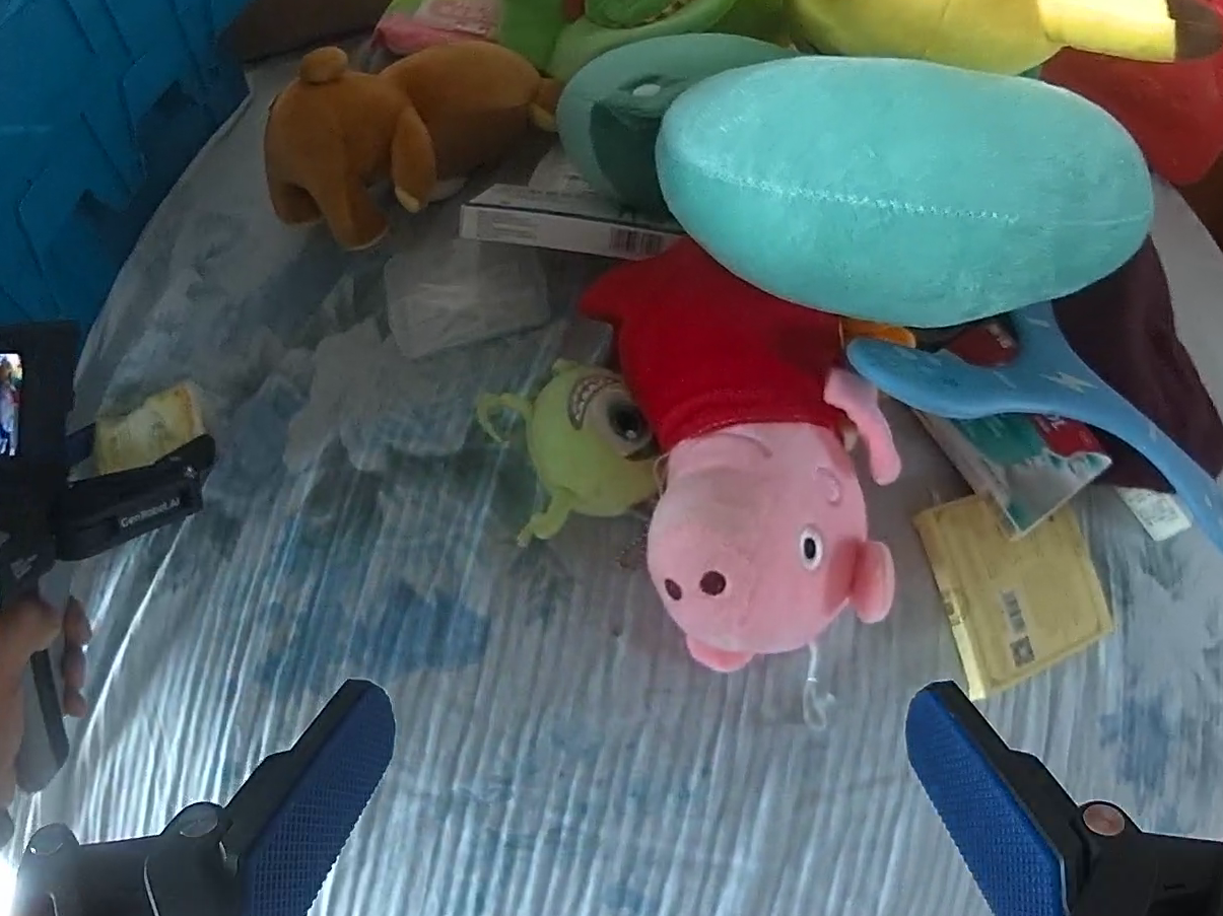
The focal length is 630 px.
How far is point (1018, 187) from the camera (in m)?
0.142
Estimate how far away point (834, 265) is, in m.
0.171
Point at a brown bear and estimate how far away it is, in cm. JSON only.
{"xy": [390, 135], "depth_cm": 28.0}
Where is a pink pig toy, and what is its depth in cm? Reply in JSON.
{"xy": [765, 561], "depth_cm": 20.1}
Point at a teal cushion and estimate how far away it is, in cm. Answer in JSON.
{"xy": [897, 186], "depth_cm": 14.6}
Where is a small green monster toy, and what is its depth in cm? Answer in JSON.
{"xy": [583, 449], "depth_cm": 25.7}
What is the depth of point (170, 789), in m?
0.233
